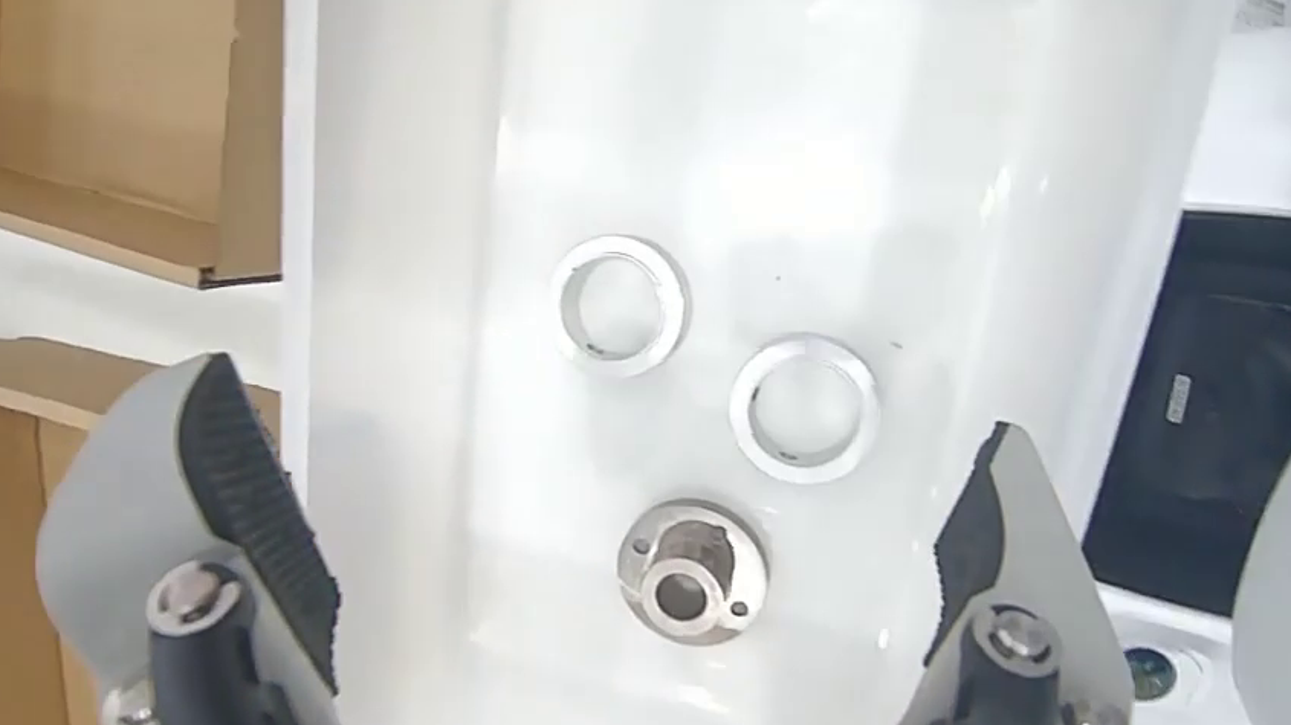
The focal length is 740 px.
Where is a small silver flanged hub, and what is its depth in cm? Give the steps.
Pixel: (691, 567)
Endpoints: (617, 573), (767, 573)
Apparent size = 767 - 617 = 150 px
Physical size: about 5.5 cm
Distance from the camera = focal length * physical size / apparent size = 740 * 5.5 / 150 = 27.1 cm
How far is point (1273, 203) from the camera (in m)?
0.491
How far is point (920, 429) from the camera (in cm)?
24.2
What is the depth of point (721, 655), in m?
0.279
